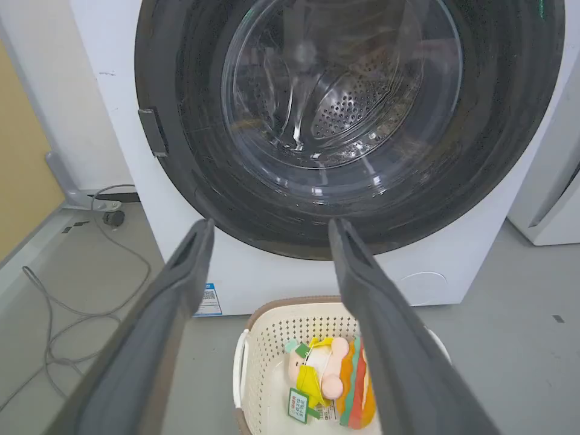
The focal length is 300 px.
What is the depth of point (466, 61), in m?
0.342
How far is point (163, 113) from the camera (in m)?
0.356
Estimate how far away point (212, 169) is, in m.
0.411
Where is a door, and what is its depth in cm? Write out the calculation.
Location: (183, 78)
Endpoints: (158, 130), (535, 130)
Size in the image = 535 - 158 = 377 px
Actual size ~ 46.3 cm
Distance from the camera = focal length * actual size / size in the image = 300 * 46.3 / 377 = 36.8 cm
